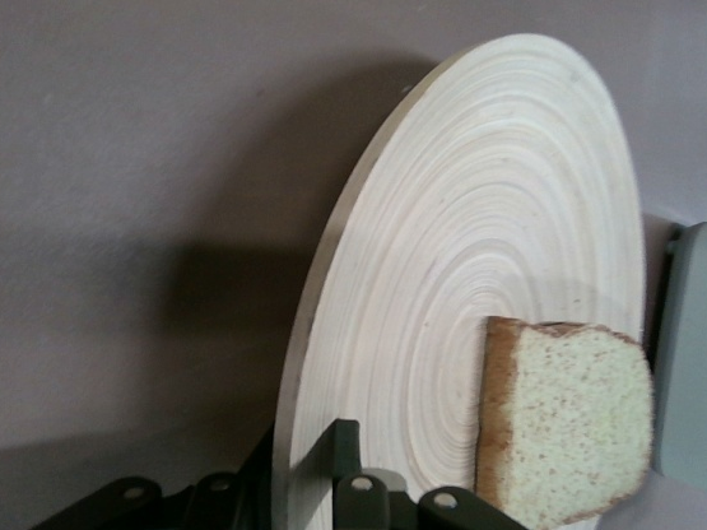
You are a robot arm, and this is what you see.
Point (117, 28) is at a depth of 14.1 cm.
Point (491, 526) has a depth from the camera of 10.0 cm.
Straight-line distance, point (117, 28) to point (491, 526): 16.0 cm.
